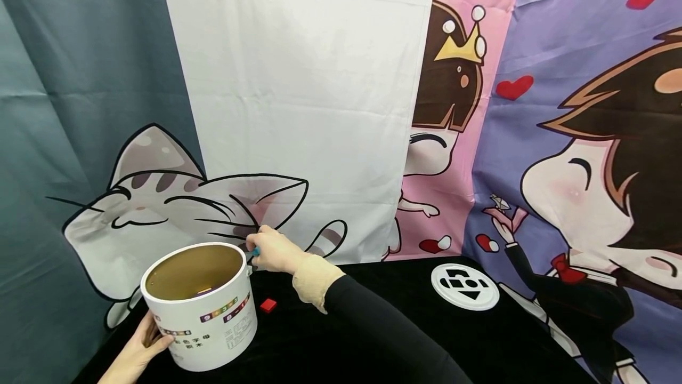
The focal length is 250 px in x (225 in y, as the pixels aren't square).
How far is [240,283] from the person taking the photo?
48.2cm

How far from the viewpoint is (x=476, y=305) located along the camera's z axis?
656mm

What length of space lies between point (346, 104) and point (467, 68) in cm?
30.3

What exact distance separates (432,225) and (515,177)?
281mm

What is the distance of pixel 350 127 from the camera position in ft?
1.963

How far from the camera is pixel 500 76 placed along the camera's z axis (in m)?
0.588

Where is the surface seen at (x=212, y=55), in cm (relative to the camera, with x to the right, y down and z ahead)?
(-25.7, -30.1, 49.1)

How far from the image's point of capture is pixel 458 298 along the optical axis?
673mm

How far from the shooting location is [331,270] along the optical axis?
39.9 cm

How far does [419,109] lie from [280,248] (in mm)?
476

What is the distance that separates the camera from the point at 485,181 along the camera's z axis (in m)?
0.686

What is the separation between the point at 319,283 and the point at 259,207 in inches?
14.13

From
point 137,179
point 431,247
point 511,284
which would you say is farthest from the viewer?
point 431,247

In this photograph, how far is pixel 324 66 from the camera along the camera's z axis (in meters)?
0.526

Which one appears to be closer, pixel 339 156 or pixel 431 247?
pixel 339 156

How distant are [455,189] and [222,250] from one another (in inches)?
24.65

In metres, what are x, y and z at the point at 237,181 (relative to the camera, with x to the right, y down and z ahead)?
(-0.265, -0.031, 0.625)

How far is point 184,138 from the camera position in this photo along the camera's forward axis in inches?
22.22

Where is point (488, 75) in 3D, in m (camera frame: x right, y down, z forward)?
(0.354, -0.315, 0.602)

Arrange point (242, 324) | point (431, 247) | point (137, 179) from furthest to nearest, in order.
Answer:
point (431, 247), point (137, 179), point (242, 324)

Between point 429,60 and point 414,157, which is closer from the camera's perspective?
point 429,60

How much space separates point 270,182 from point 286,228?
16.0cm

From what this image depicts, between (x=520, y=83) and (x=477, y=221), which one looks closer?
(x=520, y=83)
